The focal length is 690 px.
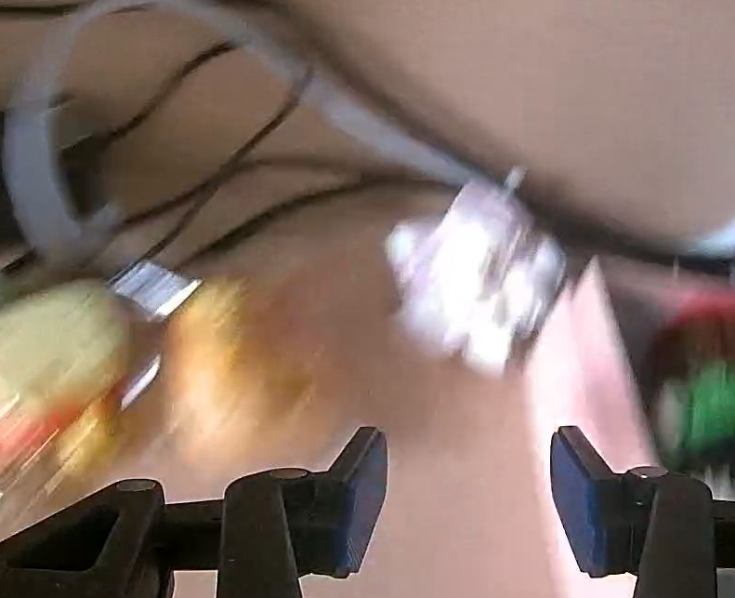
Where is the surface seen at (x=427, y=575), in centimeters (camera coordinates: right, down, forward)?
(1.9, 9.7, 23.0)

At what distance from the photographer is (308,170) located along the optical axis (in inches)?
13.00

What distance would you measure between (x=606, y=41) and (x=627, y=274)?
0.109 metres

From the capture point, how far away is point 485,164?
12.83 inches

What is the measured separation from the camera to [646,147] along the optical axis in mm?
327

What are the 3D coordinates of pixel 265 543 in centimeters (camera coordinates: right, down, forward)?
(-1.3, 3.0, 8.2)

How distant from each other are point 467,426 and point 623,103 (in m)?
0.169

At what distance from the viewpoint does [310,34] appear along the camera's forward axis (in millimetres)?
278

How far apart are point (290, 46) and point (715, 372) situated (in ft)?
0.694

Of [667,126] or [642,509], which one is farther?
[667,126]

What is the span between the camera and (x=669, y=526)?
3.13 inches

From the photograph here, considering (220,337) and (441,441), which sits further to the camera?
(441,441)

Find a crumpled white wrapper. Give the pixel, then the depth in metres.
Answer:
(475, 279), 0.285 metres

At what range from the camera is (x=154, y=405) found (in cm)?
24.6

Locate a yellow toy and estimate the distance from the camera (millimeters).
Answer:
[43, 358], 220 millimeters

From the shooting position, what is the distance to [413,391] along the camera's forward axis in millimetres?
281

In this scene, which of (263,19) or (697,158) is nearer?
(263,19)

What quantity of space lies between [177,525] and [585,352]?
7.62 inches

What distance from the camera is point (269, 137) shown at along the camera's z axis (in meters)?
0.316
